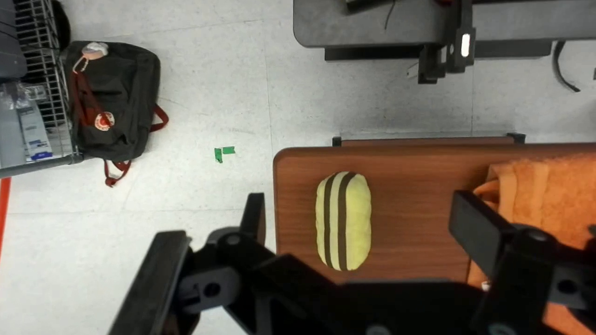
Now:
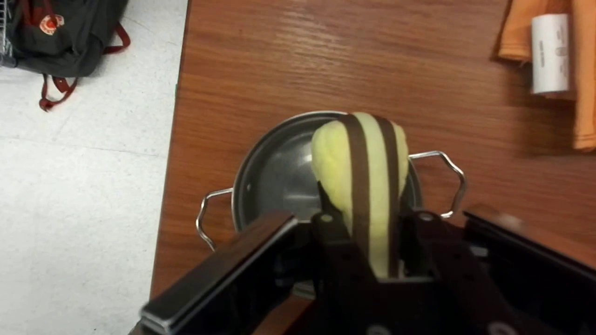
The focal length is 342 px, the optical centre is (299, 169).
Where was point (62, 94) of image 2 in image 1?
[122, 171]
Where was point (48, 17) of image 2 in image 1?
[100, 116]
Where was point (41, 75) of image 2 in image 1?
[100, 158]
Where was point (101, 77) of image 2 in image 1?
[150, 152]
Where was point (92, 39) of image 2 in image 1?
[140, 128]
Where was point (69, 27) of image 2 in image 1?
[119, 122]
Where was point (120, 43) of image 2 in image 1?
[160, 120]
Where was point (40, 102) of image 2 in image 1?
[106, 181]
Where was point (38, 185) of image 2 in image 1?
[119, 247]
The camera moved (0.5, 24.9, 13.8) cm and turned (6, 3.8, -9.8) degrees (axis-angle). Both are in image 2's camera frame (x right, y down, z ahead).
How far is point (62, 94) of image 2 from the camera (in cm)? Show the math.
In image 1: (122, 171)
Lens distortion: small
Corrected for the turn = (122, 171) rotated by (-6, -3.8, 9.8) degrees = (91, 174)
Disparity in y = 174 - 94 = 80 px
Pixels from centre = 174 - 169 = 5 px
Depth = (focal length × move down - pixels from centre × move ahead) / disparity = (342 × 24.9 - 5 × 13.8) / 80 = (8515.8 - 69) / 80 = 8446.8 / 80 = 105.6 cm
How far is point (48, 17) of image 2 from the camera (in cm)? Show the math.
In image 1: (100, 116)
Lens distortion: small
Corrected for the turn = (100, 116) rotated by (-6, -3.8, 9.8) degrees = (81, 115)
Disparity in y = 115 - 17 = 98 px
Pixels from centre = 115 - 169 = -54 px
Depth = (focal length × move down - pixels from centre × move ahead) / disparity = (342 × 24.9 - (-54) × 13.8) / 98 = (8515.8 - (-745.2)) / 98 = 9261 / 98 = 94.5 cm
